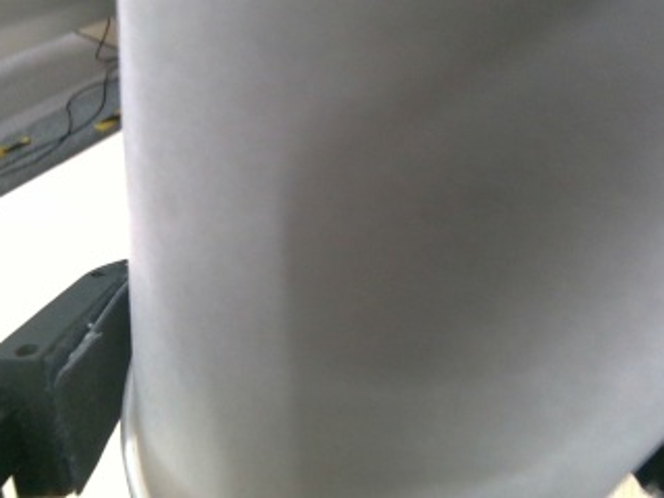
The z-distance from the camera to the point at (247,447) is 6.2 centimetres.
The camera sees the point at (48,127) at a depth of 151.4 centimetres.
Depth-wise, of the point at (44,54) and the point at (1,194), the nearer is the point at (1,194).
